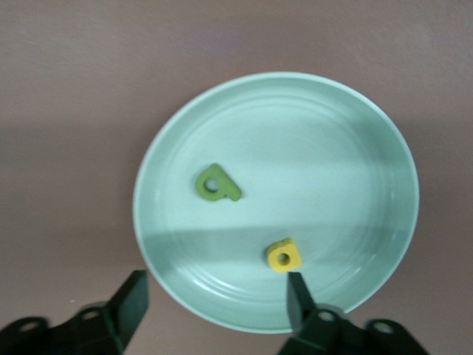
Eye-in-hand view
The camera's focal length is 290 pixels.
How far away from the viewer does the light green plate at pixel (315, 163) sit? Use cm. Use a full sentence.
The scene depth at the light green plate at pixel (315, 163) is 20.8 cm.
